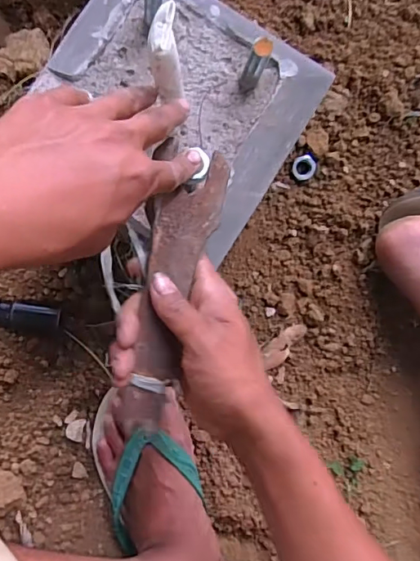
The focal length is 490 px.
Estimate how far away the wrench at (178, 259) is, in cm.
36.0
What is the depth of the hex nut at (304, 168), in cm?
52.2
